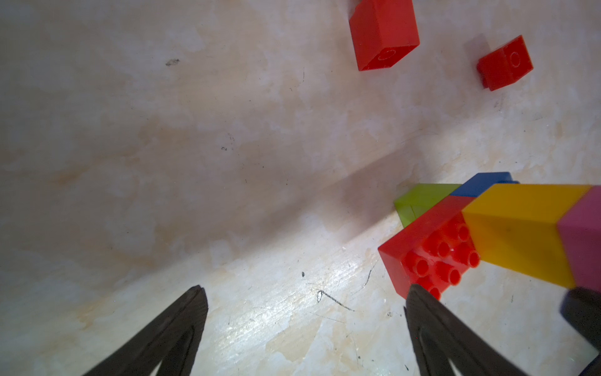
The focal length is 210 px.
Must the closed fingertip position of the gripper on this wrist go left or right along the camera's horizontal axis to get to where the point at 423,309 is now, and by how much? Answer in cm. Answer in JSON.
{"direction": "right", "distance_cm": 4.8}

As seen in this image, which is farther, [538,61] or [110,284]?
[538,61]

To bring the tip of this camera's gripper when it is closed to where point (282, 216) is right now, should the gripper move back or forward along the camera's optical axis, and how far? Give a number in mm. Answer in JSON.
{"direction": "forward", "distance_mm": 55}

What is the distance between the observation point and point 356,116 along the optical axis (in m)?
0.169

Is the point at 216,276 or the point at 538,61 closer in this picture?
the point at 216,276

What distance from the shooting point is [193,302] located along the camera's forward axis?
0.284 ft

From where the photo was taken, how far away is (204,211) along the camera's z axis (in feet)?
0.447

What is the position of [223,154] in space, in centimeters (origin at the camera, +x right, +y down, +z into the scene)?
(-5.3, -1.6, 14.0)

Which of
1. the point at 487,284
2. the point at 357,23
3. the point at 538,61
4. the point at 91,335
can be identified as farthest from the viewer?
the point at 538,61

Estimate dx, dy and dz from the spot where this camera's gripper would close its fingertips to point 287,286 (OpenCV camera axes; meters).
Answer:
(-0.011, 0.021, 0.056)

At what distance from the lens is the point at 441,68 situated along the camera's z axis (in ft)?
0.638

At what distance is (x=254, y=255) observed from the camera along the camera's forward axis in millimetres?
145

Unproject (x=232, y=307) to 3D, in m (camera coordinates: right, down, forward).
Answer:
(-0.047, 0.080, 0.140)

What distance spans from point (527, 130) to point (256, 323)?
12.64 inches

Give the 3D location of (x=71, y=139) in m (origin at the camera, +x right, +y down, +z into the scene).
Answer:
(-0.129, -0.021, 0.117)

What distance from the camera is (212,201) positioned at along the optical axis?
0.138m

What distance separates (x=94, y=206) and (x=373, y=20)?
0.206m

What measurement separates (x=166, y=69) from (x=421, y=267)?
0.605 feet

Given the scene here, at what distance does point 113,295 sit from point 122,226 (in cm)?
3.8

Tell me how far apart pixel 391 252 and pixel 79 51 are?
0.678 ft

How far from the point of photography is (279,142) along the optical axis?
0.494 feet

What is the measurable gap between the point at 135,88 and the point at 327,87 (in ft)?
0.413

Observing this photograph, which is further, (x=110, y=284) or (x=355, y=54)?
(x=355, y=54)

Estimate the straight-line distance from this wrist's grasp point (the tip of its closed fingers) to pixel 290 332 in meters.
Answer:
0.077

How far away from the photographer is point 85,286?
0.388 feet

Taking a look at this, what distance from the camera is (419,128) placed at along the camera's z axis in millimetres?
186

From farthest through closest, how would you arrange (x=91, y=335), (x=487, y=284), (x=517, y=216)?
(x=487, y=284)
(x=91, y=335)
(x=517, y=216)
